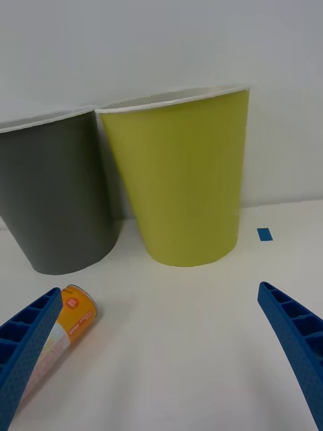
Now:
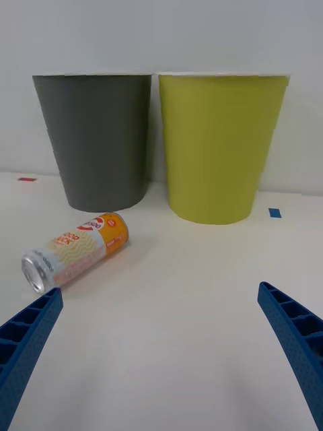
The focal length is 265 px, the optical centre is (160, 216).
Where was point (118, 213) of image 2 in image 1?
[88, 269]
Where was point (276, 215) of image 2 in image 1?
[266, 238]
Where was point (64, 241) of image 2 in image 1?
hidden
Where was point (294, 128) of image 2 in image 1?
[267, 136]
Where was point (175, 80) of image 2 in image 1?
[116, 117]
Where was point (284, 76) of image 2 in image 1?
[244, 90]
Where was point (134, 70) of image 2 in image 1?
[77, 104]
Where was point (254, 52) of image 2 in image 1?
[206, 63]
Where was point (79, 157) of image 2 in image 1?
[28, 220]
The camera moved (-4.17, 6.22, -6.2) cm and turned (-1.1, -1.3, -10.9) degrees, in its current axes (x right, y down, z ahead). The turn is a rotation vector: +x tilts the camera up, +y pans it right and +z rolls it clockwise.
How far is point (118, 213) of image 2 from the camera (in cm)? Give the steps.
Match in image 1: (88, 269)
Lens distortion: small
With the camera's turn undone = (88, 269) rotated by (1.1, 1.3, 10.9) degrees = (86, 250)
Disparity in y = 250 - 213 = 37 px
Pixels from centre = 250 - 216 = 34 px
Depth = (focal length * move down - pixels from centre * move ahead) / disparity = (265 * 6.22 - 34 * (-6.2)) / 37 = (1648.3 - (-210.8)) / 37 = 1859.1 / 37 = 50.2 cm
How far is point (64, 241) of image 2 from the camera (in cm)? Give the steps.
Match in image 1: hidden, so can't triangulate
Depth by eye ~ 31.5 cm
